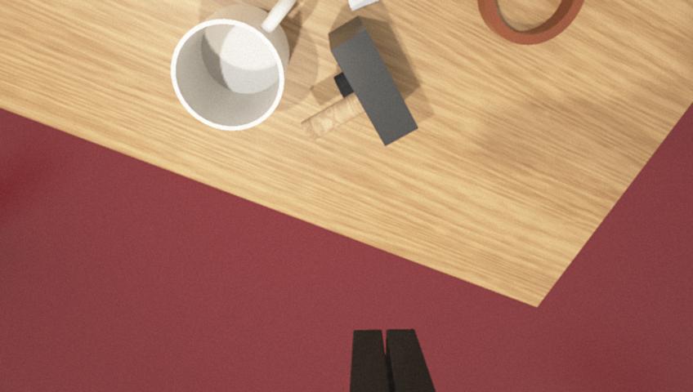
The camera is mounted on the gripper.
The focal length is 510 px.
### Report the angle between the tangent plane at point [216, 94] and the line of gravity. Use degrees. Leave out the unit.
0

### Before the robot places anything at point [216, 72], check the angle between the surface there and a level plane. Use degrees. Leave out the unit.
0

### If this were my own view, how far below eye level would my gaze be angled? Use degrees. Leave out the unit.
64

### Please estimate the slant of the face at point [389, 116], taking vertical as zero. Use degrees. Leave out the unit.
90

